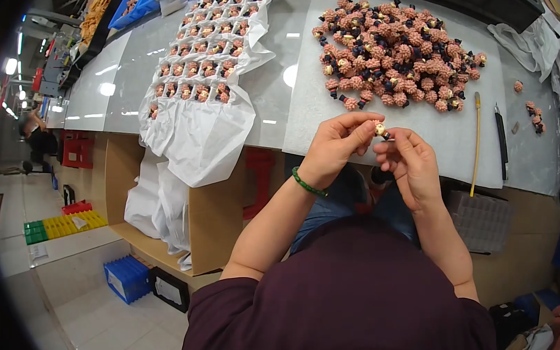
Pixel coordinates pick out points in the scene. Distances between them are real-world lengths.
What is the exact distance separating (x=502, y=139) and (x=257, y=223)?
1.411 feet

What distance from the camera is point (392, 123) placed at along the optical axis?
0.279 meters

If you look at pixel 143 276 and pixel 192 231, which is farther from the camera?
pixel 143 276

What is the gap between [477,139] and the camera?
227mm

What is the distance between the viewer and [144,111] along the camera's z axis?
0.404 meters

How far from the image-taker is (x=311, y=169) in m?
0.248

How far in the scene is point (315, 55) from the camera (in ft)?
1.027

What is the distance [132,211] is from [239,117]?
53.7cm

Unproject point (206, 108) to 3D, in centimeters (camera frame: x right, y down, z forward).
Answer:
(-13.1, -11.5, 34.6)

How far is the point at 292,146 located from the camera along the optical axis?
0.334 metres

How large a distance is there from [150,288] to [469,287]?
1.996 m

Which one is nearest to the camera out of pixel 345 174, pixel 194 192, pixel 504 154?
pixel 504 154

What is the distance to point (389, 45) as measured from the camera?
242 mm

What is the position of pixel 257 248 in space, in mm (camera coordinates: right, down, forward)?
(-34, 104, 290)

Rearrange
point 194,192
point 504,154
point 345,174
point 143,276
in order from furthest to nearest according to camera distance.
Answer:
point 143,276
point 345,174
point 194,192
point 504,154

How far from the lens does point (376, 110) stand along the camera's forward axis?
28.9 cm

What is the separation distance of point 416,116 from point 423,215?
0.152 metres

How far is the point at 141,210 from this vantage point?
59.2cm

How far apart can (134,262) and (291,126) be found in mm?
1959

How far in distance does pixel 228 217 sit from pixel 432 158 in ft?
1.587

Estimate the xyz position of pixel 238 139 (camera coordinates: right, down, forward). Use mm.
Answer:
(-67, -56, 330)

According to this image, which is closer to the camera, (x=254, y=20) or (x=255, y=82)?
(x=254, y=20)
